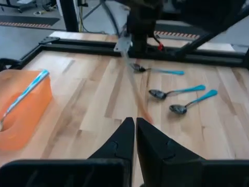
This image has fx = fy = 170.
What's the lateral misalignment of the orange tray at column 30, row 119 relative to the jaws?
left 7.9 inches
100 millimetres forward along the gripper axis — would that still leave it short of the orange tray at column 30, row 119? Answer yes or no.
yes
